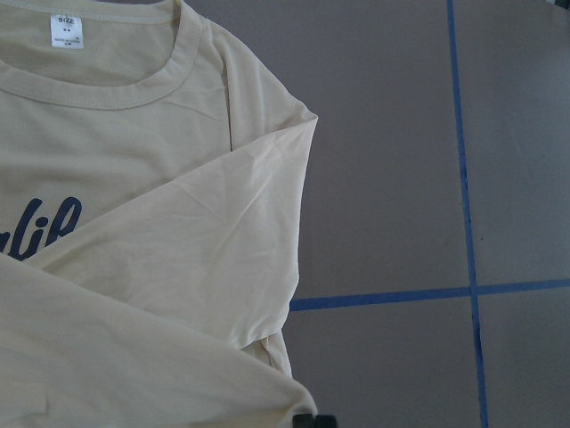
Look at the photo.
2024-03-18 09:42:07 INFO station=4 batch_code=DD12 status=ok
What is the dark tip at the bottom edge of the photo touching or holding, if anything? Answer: It appears to be at the edge of the cream fabric.
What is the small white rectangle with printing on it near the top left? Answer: A size label
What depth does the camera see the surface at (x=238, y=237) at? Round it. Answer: 0.33 metres or so.
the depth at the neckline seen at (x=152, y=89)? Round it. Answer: It's about 0.33 metres away.
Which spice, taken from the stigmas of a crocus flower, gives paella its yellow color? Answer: Saffron
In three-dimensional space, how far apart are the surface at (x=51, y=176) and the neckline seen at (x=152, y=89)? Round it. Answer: Around 0.10 metres.
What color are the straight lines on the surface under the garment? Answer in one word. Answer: Blue
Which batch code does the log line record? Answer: DD12
